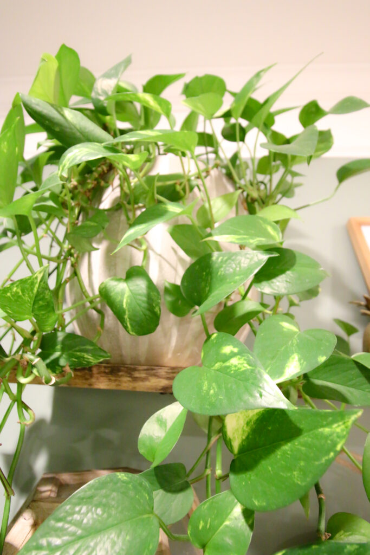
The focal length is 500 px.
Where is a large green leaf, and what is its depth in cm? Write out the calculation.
Position in the image: (281, 452)
Edges: (231, 479), (361, 411)
Apparent size = √((361 − 231)² + (479 − 411)²) = 147 px
True size ≈ 11.2 cm
Depth = focal length × true size / apparent size = 500 × 11.2 / 147 = 38.1 cm
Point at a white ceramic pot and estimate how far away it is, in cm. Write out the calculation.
Position in the image: (158, 269)
Edges: (115, 188), (145, 365)
Apparent size = √((145 − 115)² + (365 − 188)²) = 180 px
True size ≈ 20.4 cm
Depth = focal length × true size / apparent size = 500 × 20.4 / 180 = 56.7 cm
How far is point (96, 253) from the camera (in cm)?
57.9
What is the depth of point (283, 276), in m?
0.525
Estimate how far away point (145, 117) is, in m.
0.624
